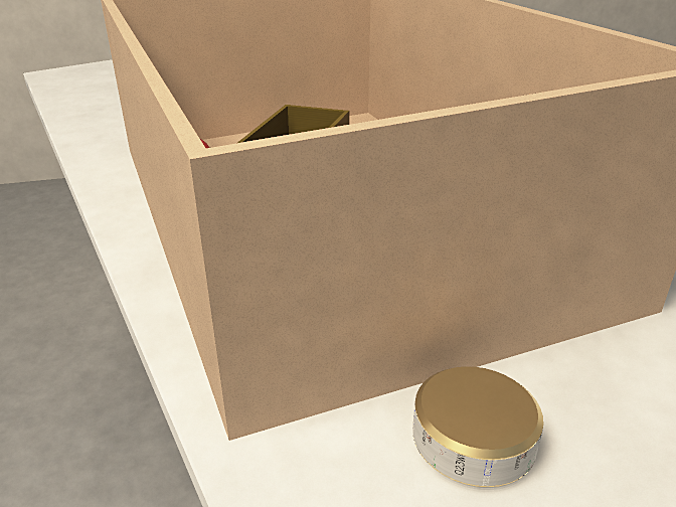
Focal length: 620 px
What is the depth value of the point at 497,403?
a: 20.8 cm b: 90.6 cm c: 43.4 cm
=> c
What is the depth value of the can at 477,426?
a: 86.4 cm b: 41.7 cm
=> b
What is the depth value of the point at 493,122?
a: 20.3 cm b: 10.3 cm c: 79.2 cm d: 40.1 cm
=> d
What is the depth value of the point at 49,121?
a: 103.5 cm b: 56.9 cm
=> a
